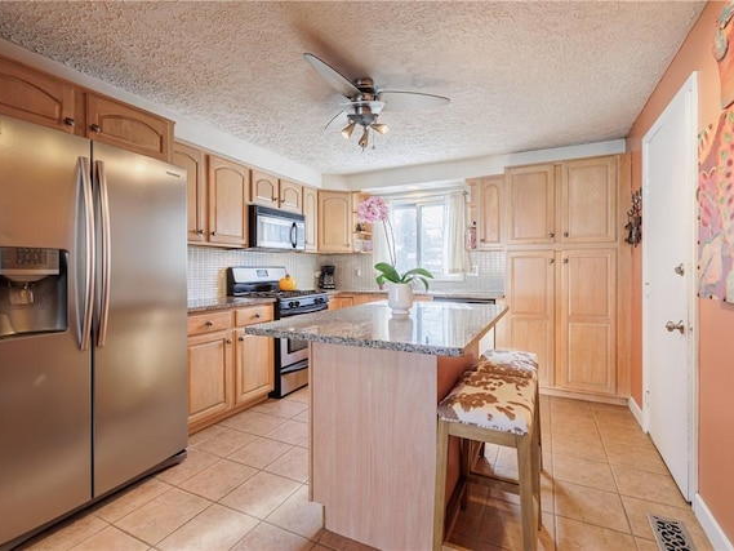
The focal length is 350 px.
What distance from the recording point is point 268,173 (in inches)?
143

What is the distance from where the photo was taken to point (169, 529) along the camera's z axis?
5.58ft

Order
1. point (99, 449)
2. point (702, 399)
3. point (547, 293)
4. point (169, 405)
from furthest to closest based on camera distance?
point (547, 293) → point (169, 405) → point (99, 449) → point (702, 399)

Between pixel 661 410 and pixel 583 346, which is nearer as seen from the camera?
pixel 661 410

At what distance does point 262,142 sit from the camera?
11.0 ft

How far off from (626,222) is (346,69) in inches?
104

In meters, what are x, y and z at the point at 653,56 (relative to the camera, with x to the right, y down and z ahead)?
(1.58, -1.21, 1.88)

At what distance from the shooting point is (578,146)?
324cm

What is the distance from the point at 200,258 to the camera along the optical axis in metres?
3.31

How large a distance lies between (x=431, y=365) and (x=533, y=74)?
73.8 inches

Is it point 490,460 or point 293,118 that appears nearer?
point 490,460

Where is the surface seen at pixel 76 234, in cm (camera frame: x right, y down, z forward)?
(-134, -19, 172)

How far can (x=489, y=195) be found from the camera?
3.72m

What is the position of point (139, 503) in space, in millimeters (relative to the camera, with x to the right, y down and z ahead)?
(-1171, 1184, 1898)

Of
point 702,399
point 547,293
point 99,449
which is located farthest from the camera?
point 547,293

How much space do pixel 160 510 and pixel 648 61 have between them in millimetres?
3559

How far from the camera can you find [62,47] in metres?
1.93

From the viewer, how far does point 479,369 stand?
175 cm

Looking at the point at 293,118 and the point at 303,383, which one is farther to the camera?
the point at 303,383

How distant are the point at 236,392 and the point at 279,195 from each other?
2.00 m

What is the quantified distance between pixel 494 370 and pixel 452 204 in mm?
2941

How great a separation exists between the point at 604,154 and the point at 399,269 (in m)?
2.54

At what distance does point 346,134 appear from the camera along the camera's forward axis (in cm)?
213
